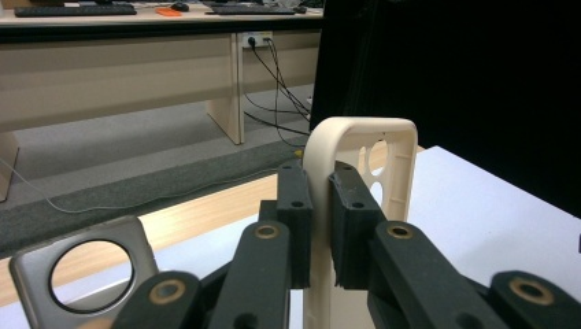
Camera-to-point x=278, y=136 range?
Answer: Around 2.01 m
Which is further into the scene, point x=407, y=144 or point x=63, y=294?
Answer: Point x=63, y=294
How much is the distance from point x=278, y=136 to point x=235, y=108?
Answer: Around 0.38 m
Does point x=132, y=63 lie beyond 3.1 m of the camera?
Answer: No
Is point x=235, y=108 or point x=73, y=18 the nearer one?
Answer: Point x=73, y=18
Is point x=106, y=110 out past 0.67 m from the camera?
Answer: Yes
